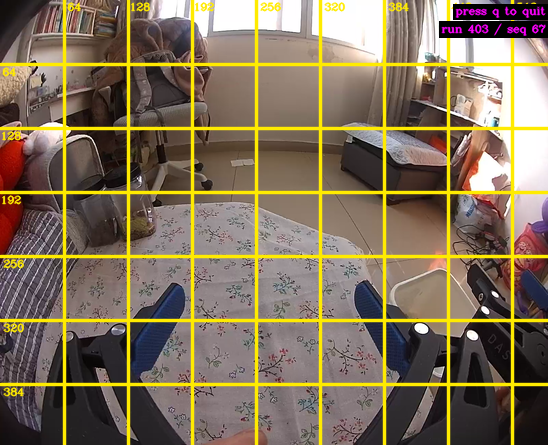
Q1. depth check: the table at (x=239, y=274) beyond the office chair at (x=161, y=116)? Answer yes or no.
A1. No.

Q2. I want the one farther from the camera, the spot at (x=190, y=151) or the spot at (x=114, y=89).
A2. The spot at (x=190, y=151).

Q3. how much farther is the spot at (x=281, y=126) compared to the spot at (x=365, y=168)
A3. ~43.0 cm.

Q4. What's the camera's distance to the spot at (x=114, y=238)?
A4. ~42.0 cm.

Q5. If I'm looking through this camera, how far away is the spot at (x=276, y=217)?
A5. ~54.5 cm.

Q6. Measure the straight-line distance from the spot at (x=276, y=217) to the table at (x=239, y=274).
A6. ~21.7 cm.

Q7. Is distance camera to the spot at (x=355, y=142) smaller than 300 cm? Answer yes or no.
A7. Yes.

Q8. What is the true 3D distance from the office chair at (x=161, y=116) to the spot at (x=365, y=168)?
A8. ~120.1 cm.

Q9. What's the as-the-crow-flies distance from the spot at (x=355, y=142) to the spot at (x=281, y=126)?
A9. ~67.8 cm.

